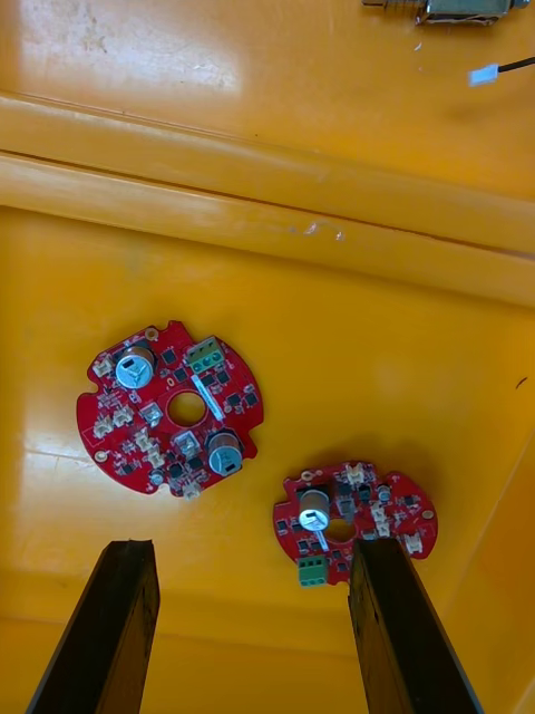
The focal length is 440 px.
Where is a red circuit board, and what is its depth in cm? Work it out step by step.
Position in the image: (133, 450)
Edge pixels: (93, 458), (245, 365)
Apparent span = √((245 − 93)² + (458 − 365)²) = 178 px
Physical span ≈ 9.1 cm
Distance = focal length × physical span ÷ apparent span = 440 × 9.1 ÷ 178 = 22.5 cm
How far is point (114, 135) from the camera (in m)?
0.127
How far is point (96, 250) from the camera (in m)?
0.201
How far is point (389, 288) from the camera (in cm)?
20.9
